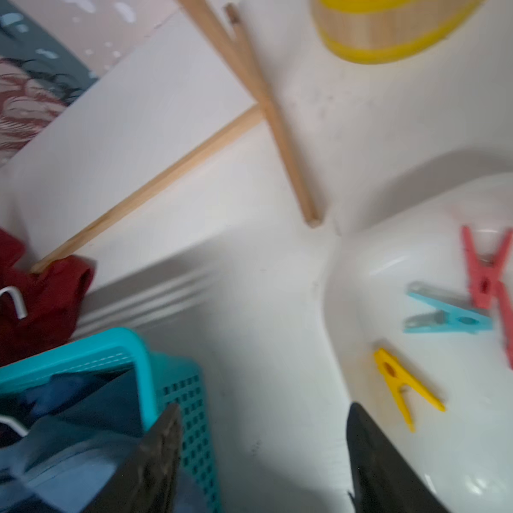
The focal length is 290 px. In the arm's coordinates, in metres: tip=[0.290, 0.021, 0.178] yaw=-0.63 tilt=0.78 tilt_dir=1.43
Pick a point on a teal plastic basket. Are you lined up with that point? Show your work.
Teal plastic basket: at (170, 380)
Going straight down, the gripper lands at: (330, 368)
Error right in the picture ≈ -0.130 m
Error up in the picture ≈ -0.017 m
Picture right, in the arm's axes = (cos(yaw), sin(yaw)) = (cos(-0.63), sin(-0.63)) = (0.808, -0.589)
Picture up, in the arm's axes = (-sin(yaw), cos(yaw)) = (0.589, 0.808)
Move = error right * picture right + error up * picture up = -0.130 * (0.808, -0.589) + (-0.017) * (0.589, 0.808) = (-0.115, 0.063) m
Target = tip + move = (0.290, 0.021) + (-0.115, 0.063) = (0.175, 0.084) m
Length of the move = sqrt((-0.115)^2 + 0.063^2) = 0.131 m
Lined up (within 0.02 m)? 0.131 >= 0.02, so no
